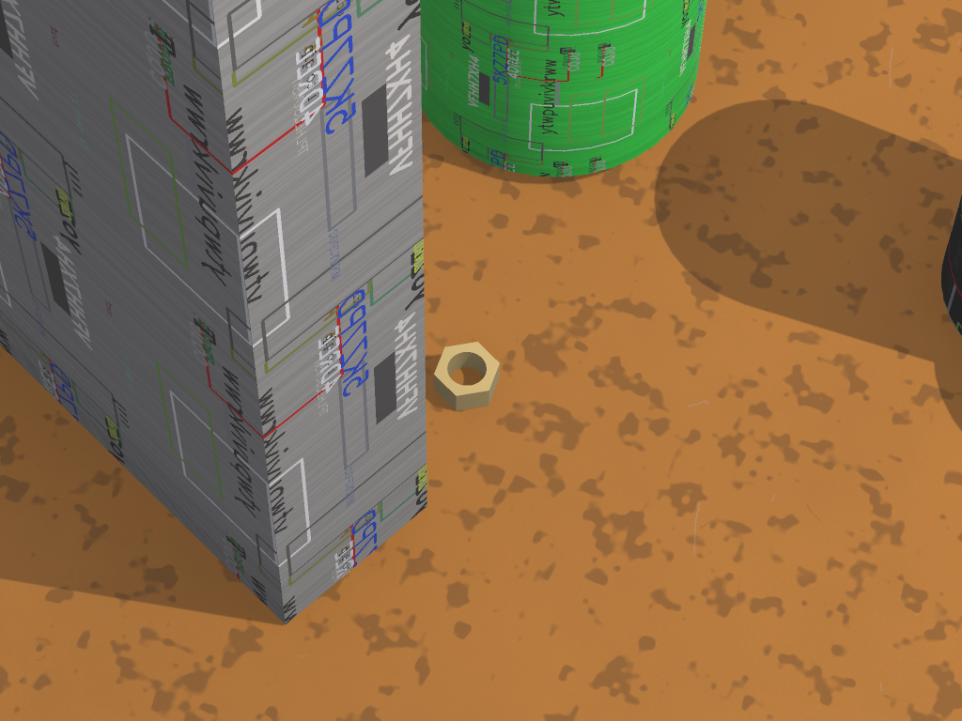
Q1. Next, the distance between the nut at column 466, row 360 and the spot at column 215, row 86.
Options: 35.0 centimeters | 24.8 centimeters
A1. 24.8 centimeters

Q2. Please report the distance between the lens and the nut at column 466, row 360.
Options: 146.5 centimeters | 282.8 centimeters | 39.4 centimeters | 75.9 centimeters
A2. 75.9 centimeters

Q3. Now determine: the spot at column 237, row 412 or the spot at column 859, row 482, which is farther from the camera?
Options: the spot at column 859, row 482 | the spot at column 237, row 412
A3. the spot at column 859, row 482

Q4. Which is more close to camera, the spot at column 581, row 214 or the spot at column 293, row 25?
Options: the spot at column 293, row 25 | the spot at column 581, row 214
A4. the spot at column 293, row 25

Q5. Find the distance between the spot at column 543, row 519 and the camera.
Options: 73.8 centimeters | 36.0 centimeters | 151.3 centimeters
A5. 73.8 centimeters

